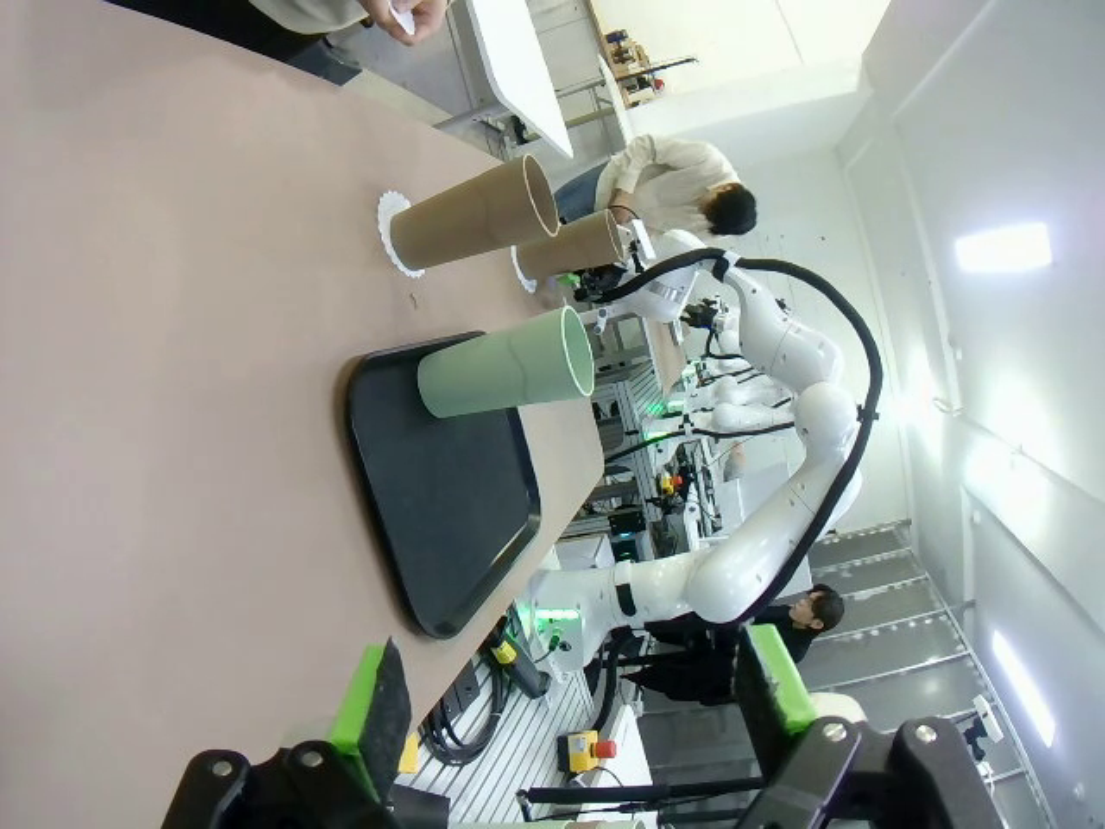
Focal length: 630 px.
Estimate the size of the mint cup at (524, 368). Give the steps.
Physical size ≈ 17.0 cm
Endpoints: (425, 403), (588, 346)
Size in the image = sqrt((588 - 425)^2 + (403 - 346)^2) = 173 px
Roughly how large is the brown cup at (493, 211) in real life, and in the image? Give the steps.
Physical size ≈ 17.1 cm
Endpoints: (393, 245), (551, 192)
Size in the image = sqrt((551 - 393)^2 + (245 - 192)^2) = 167 px
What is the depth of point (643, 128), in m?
3.783
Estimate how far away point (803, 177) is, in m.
4.692
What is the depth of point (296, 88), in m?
0.488
